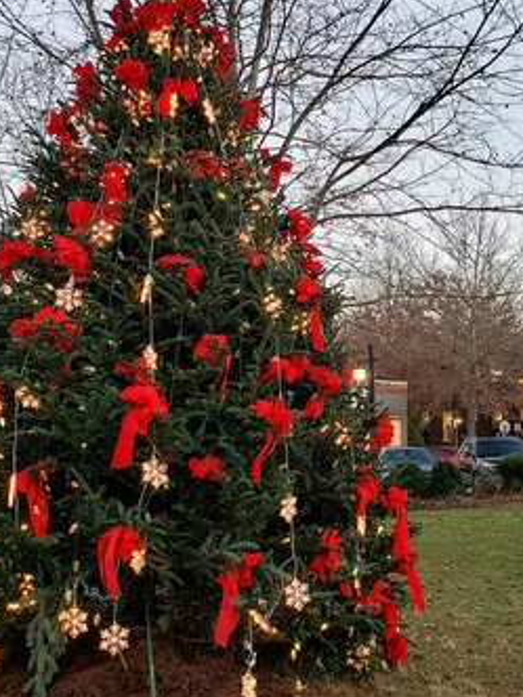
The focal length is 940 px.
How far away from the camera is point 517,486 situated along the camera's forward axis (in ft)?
62.2

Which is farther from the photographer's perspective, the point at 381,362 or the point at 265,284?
the point at 381,362

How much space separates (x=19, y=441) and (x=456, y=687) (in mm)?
2647

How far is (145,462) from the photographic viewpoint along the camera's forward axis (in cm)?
415

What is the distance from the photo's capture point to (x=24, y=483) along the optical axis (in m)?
4.34

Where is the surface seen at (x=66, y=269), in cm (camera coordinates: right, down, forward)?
(-100, -41, 490)

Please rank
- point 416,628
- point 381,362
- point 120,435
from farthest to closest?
point 381,362 → point 416,628 → point 120,435

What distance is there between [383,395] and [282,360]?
26.2m

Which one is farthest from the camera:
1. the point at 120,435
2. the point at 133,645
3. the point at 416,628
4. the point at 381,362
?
the point at 381,362

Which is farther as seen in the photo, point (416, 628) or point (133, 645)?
point (416, 628)

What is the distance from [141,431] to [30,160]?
2.19 m

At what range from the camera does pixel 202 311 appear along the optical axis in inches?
180

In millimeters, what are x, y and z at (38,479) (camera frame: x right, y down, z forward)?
(-1011, 598, 4400)

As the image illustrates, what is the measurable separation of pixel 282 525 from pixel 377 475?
2.27 ft

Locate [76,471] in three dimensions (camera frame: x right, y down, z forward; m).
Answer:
(-0.83, 0.55, 4.32)

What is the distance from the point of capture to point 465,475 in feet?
65.1

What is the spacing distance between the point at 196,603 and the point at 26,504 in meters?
0.94

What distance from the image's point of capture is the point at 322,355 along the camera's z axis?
4981mm

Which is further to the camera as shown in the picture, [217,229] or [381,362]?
[381,362]

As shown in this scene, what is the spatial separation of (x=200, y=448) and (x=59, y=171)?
192 cm

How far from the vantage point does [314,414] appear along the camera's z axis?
4.67 meters

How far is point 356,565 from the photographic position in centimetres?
464

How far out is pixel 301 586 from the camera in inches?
167
